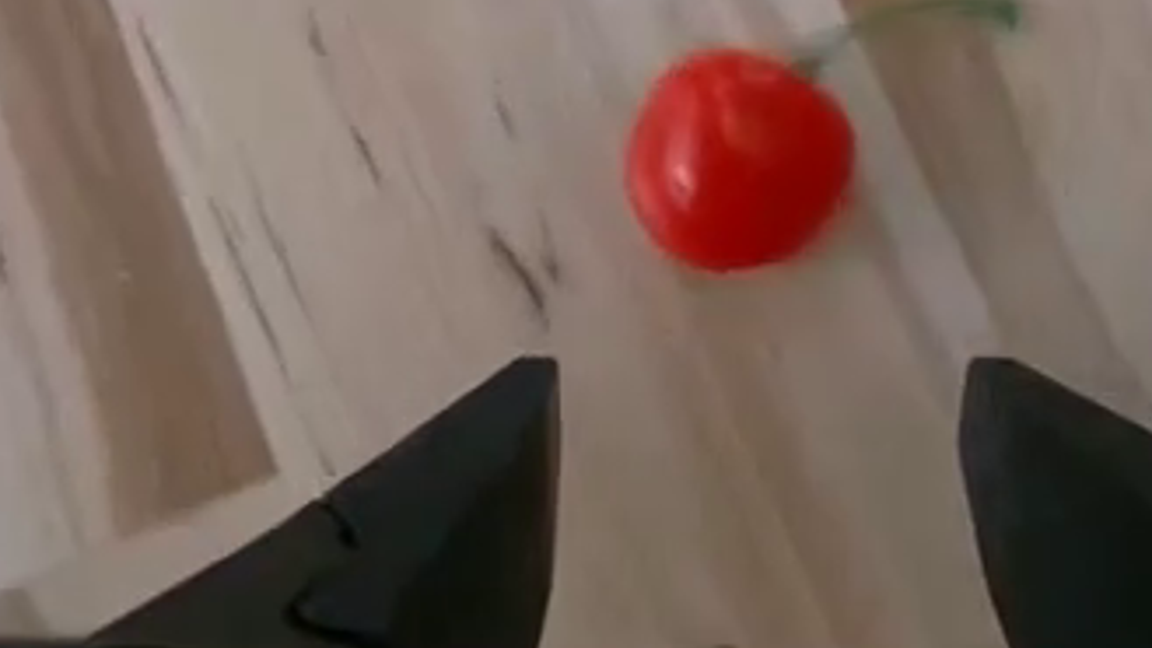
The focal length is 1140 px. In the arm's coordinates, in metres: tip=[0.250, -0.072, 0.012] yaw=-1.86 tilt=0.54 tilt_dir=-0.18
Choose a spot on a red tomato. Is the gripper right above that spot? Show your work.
Red tomato: pixel (737, 152)
Going straight down, the gripper lands at: (779, 422)
Offset right in the image ≈ -0.004 m
Offset up in the image ≈ 0.029 m
Image right, in the arm's axes = (cos(yaw), sin(yaw)) = (cos(-1.86), sin(-1.86)) = (-0.285, -0.958)
Image up, in the arm's axes = (-sin(yaw), cos(yaw)) = (0.958, -0.285)
Move = offset right · image right + offset up · image up = -0.004 · (-0.285, -0.958) + 0.029 · (0.958, -0.285) = (0.029, -0.004) m
New position = tip + move = (0.250, -0.072) + (0.029, -0.004) = (0.279, -0.076) m
Distance to move = √(0.029² + (-0.004)²) = 0.029 m
Lined up (within 0.02 m)? 0.029 ≥ 0.02, so no
